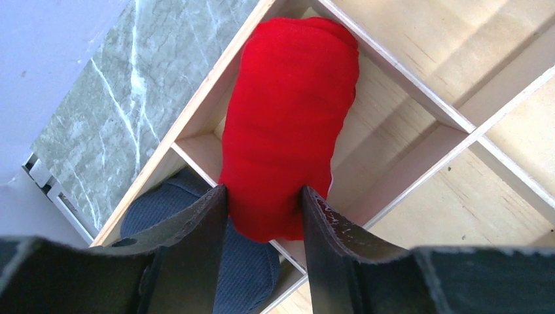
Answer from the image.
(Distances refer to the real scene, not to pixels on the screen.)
**How far is the spot at pixel (190, 298) away from the spot at pixel (369, 113)?**
About 0.141 meters

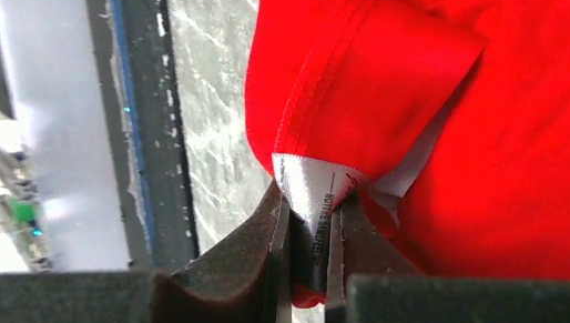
**How far is the spot at pixel (490, 143) away from the spot at pixel (70, 125)?**
About 0.442 meters

